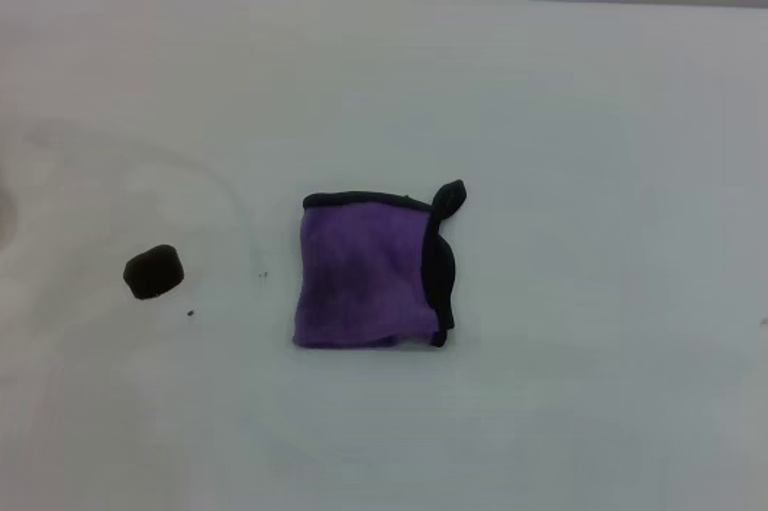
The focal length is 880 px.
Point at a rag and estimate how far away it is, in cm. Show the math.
Position in the image: (365, 274)
Opposite edges: (302, 264), (455, 264)
Span in pixels = 455 - 302 = 153 px
True span ~ 10.4 cm
Distance = focal length * true span / span in pixels = 880 * 10.4 / 153 = 59.8 cm
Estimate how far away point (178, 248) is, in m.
0.614
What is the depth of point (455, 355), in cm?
56.3
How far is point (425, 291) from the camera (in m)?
0.570
